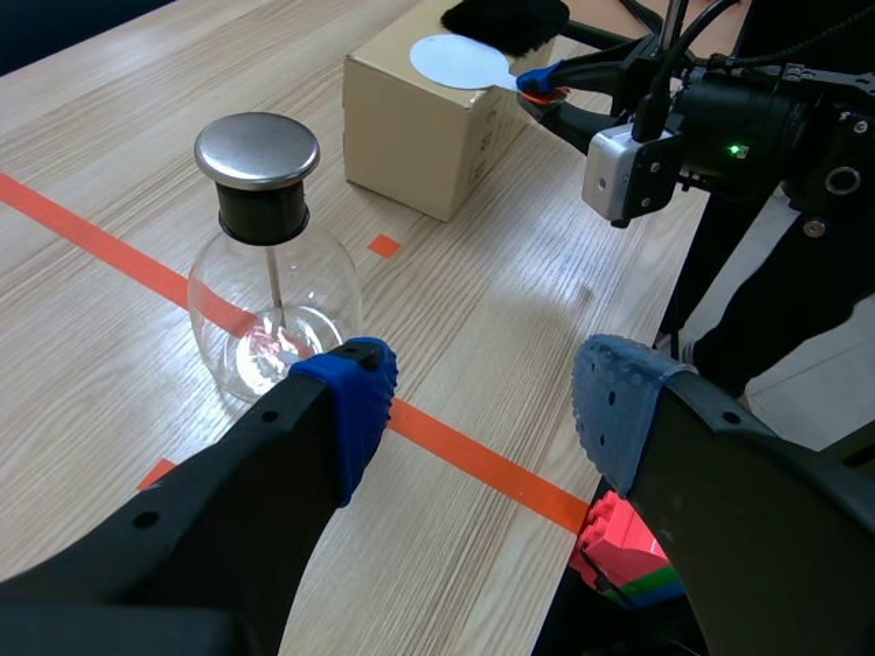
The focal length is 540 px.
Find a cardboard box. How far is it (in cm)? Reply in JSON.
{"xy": [424, 140], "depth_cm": 37.5}
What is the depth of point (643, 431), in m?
0.114
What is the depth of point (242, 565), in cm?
8.5
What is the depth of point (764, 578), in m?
0.082
